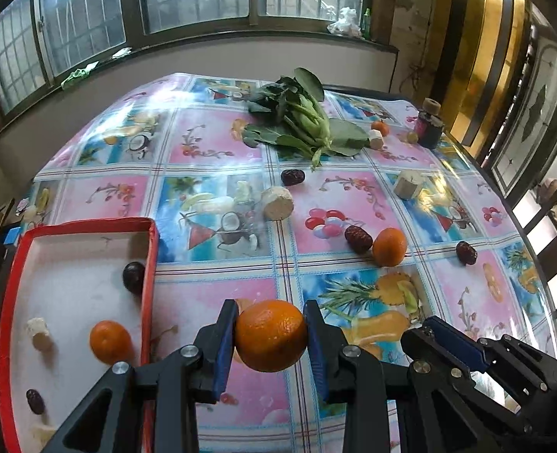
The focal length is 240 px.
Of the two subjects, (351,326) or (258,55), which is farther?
(258,55)

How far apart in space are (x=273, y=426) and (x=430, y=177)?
14.29 inches

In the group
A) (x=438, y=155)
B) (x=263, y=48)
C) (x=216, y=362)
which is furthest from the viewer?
(x=263, y=48)

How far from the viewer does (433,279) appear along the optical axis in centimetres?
19.7

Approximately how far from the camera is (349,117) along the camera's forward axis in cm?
39.6

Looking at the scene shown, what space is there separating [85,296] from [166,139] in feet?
0.735

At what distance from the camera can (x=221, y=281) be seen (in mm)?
191

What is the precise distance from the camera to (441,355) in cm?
9.4

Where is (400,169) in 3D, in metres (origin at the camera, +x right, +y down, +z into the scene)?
(0.176, -0.084, 0.305)

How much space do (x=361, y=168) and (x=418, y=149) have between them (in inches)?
6.26

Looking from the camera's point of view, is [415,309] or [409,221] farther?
[409,221]

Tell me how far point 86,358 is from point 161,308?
0.088 m

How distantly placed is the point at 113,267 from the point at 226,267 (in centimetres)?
11.3

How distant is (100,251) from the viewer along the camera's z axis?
19.2 centimetres

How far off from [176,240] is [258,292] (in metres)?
0.096

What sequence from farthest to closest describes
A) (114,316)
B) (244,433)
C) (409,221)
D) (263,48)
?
(263,48), (409,221), (114,316), (244,433)

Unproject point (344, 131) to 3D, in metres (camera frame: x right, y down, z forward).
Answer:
(0.105, -0.153, 0.351)

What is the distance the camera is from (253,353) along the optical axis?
0.088 metres

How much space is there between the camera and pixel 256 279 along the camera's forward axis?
0.636ft

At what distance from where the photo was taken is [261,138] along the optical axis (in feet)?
1.057

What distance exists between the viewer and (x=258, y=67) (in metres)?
0.947

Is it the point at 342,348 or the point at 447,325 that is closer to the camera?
the point at 342,348

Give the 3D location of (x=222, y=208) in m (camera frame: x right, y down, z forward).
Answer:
(-0.057, -0.019, 0.241)
